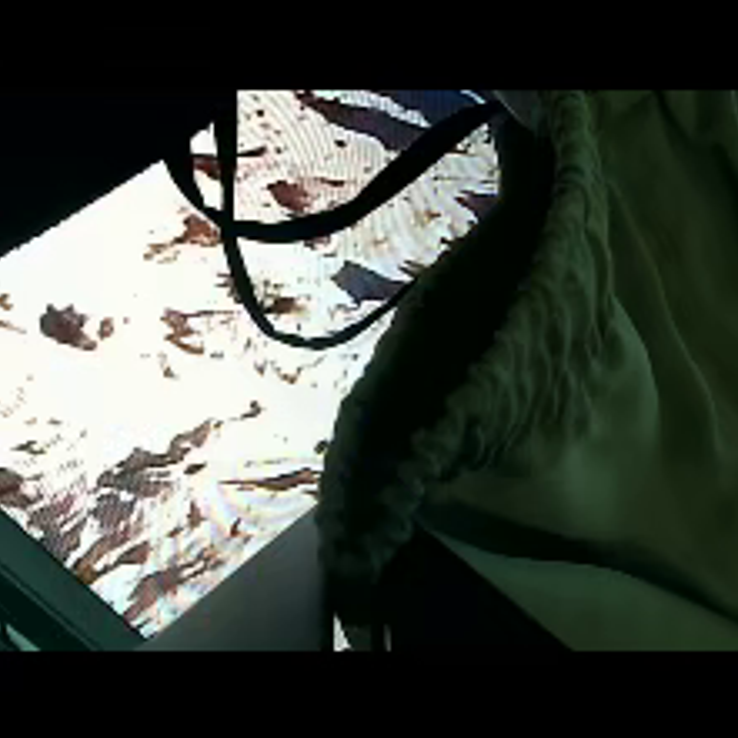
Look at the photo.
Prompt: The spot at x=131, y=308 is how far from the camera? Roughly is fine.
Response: 0.23 meters

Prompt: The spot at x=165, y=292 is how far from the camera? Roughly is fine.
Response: 0.23 meters

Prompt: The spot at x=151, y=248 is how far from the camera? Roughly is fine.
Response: 0.23 meters

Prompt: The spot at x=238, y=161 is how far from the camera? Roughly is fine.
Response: 0.23 meters

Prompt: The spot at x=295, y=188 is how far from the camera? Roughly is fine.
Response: 0.24 meters

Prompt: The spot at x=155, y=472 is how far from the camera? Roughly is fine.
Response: 0.24 meters

